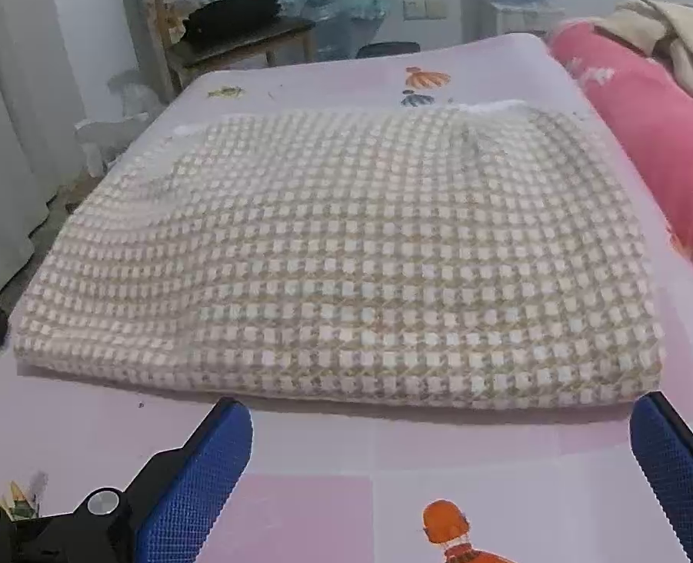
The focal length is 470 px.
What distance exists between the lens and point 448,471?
0.222 m

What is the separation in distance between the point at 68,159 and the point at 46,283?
1506mm

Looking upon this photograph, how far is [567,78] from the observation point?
499 millimetres

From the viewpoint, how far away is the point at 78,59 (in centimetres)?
132.1

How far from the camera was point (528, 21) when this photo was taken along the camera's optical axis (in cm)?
141.1

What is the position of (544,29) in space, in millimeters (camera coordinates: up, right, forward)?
(925, 676, 1423)

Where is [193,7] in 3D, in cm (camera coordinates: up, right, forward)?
(103.4, -64.7, 154.2)

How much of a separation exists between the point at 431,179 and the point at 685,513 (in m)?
0.269

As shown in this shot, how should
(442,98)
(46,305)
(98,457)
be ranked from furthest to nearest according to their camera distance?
(442,98) → (46,305) → (98,457)

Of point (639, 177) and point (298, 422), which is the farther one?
point (639, 177)

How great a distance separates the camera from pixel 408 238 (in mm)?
274

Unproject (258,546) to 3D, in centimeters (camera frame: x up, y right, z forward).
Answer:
(-13.2, -5.0, 21.0)

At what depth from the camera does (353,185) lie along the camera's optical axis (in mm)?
303

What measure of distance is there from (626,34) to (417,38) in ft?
4.504

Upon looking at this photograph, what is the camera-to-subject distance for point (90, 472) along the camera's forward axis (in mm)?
250

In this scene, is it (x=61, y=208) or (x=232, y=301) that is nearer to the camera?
(x=232, y=301)

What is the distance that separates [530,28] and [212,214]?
1591 millimetres

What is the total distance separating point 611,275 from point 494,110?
205 mm

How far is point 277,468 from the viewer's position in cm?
24.0

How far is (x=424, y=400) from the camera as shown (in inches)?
9.27

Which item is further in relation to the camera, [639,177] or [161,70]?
[161,70]

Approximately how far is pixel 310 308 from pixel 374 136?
155mm

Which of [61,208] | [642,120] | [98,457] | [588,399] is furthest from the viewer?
[61,208]
